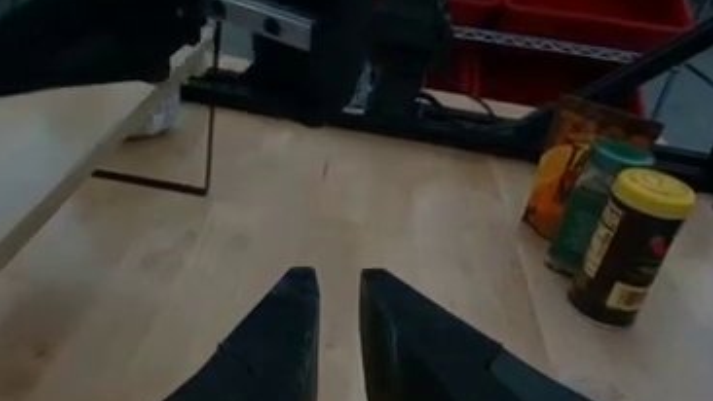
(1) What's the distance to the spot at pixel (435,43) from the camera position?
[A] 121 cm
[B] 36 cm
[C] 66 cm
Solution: [C]
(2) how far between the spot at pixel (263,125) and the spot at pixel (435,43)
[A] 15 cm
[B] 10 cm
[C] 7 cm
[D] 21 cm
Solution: [D]
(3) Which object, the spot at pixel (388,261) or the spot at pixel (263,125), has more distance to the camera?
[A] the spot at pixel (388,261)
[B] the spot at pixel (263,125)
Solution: [B]
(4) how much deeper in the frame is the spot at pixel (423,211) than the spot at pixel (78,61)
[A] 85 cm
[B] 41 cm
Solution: [B]
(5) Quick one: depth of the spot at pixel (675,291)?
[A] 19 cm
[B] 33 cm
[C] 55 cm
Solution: [C]
